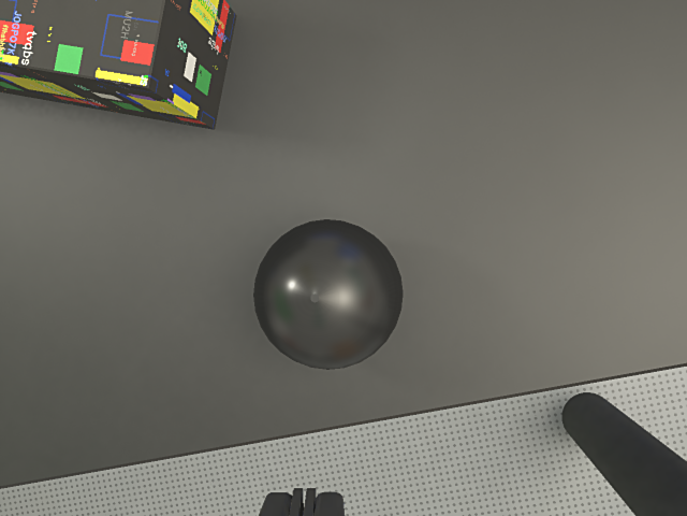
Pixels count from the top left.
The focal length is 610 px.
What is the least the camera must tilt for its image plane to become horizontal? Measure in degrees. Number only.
8

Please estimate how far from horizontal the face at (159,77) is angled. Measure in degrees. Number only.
90

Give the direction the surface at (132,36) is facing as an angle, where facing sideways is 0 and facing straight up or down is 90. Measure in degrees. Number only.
90

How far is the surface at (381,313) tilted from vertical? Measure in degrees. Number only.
37

